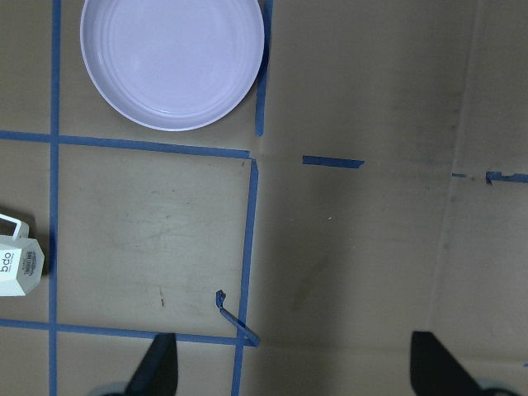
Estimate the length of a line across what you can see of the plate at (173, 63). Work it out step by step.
True span ≈ 19.1 cm
Edges: (85, 65), (259, 65)
Span in pixels = 259 - 85 = 174 px
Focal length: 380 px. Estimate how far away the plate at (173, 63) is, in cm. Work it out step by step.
Distance = focal length * true span / span in pixels = 380 * 19.1 / 174 = 41.7 cm
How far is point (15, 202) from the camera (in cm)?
46.4
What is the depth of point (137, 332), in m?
0.490
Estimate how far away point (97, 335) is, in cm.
49.0
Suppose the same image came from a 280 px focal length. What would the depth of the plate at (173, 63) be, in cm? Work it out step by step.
Distance = focal length * true span / span in pixels = 280 * 19.1 / 174 = 30.7 cm
